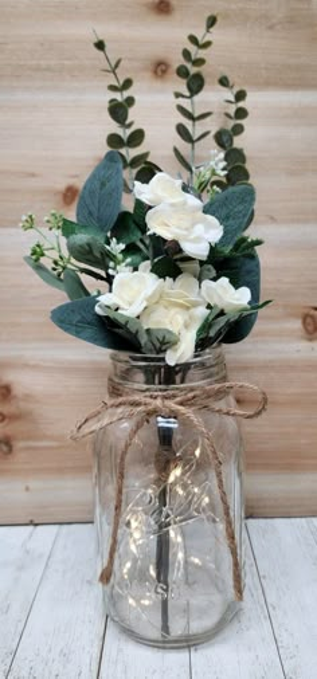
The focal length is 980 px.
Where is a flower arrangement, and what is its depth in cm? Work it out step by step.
Location: (161, 235)
Opposite edges: (134, 350), (207, 18)
Span in the image = sqrt((207 - 134)^2 + (350 - 18)^2) = 340 px
Actual span: about 19.3 cm
Distance from the camera = focal length * actual span / span in the image = 980 * 19.3 / 340 = 55.6 cm
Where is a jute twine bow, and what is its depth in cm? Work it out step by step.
Location: (184, 411)
Opposite edges: (163, 392), (238, 599)
Span in the image = sqrt((238 - 163)^2 + (599 - 392)^2) = 220 px
Actual span: about 12.4 cm
Distance from the camera = focal length * actual span / span in the image = 980 * 12.4 / 220 = 55.2 cm
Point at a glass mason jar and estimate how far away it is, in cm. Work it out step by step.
Location: (169, 507)
Opposite edges: (161, 357), (172, 647)
Span in the image = sqrt((172 - 161)^2 + (647 - 357)^2) = 290 px
Actual span: about 17.7 cm
Distance from the camera = focal length * actual span / span in the image = 980 * 17.7 / 290 = 59.8 cm
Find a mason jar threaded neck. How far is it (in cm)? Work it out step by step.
Location: (167, 373)
Opposite edges: (110, 372), (224, 368)
Span in the image = sqrt((224 - 110)^2 + (372 - 368)^2) = 114 px
Actual span: about 6.6 cm
Distance from the camera = focal length * actual span / span in the image = 980 * 6.6 / 114 = 56.7 cm
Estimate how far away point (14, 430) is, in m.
0.72
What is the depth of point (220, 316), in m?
0.56
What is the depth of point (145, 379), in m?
0.57
